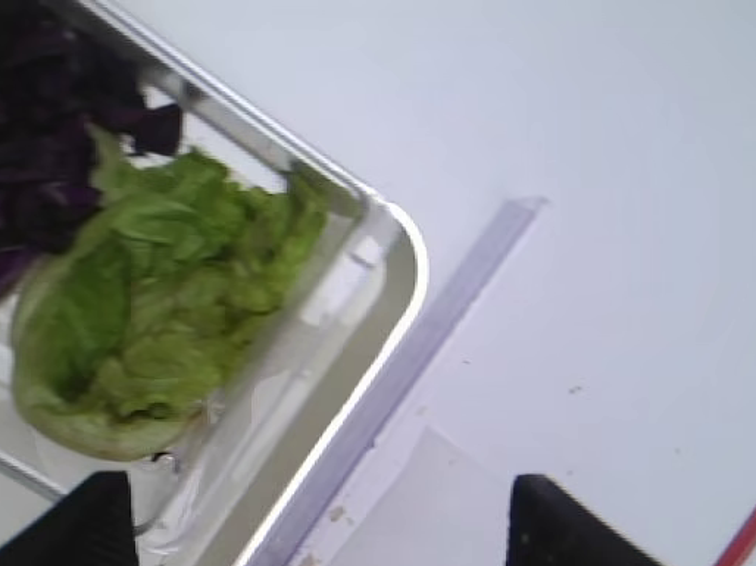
> Horizontal and vertical move so the jaws point at the red strip?
Correction is 18.3cm right and 12.5cm down.
> How far does the arm still need to advance before the fingertips are even with the red strip?
That'd be 15.6cm.
